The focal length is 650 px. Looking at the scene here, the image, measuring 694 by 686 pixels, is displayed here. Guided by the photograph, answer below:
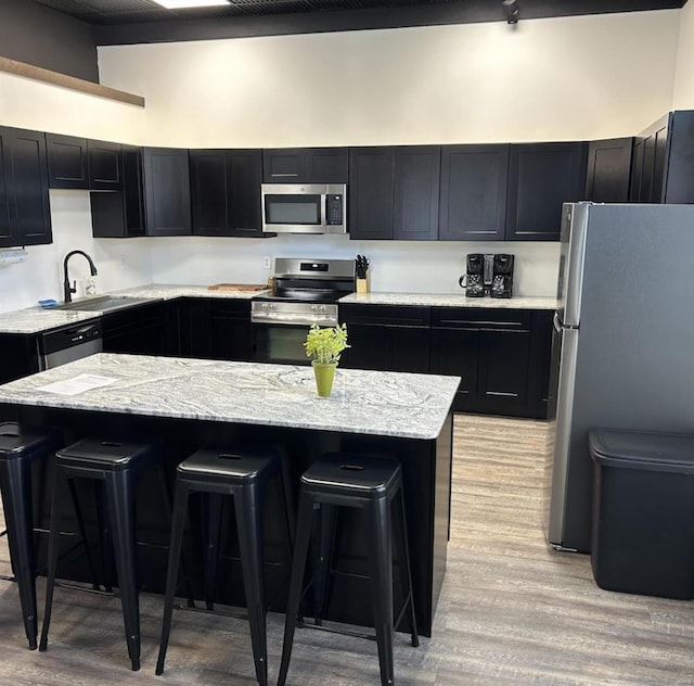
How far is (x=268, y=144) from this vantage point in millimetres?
5832

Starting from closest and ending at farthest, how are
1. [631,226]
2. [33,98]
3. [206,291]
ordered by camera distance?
[631,226], [33,98], [206,291]

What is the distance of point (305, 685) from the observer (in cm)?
226

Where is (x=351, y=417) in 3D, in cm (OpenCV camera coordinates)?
(2, 27, 233)

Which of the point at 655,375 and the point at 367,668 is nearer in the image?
the point at 367,668

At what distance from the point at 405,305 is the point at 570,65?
2.27 metres

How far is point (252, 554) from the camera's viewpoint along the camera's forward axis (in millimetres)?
2176

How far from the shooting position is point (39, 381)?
2.81 meters

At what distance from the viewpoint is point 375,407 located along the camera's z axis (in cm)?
245

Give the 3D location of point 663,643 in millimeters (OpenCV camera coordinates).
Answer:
(1212, 1150, 2482)

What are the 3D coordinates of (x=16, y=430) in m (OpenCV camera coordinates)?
(-1.32, 0.35, 2.59)

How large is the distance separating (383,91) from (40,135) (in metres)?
2.72

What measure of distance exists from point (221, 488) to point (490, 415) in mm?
3377

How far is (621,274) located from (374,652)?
6.20 feet

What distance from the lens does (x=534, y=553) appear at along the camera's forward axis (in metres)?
3.14

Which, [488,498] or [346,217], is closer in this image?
[488,498]

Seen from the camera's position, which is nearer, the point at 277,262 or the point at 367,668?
the point at 367,668

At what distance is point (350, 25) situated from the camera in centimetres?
543

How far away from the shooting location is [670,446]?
2793 mm

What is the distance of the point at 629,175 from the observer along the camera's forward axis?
4688mm

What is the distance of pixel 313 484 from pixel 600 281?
164cm

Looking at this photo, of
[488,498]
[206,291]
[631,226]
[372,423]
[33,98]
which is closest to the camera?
[372,423]

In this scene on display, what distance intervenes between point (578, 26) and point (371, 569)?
15.2 feet
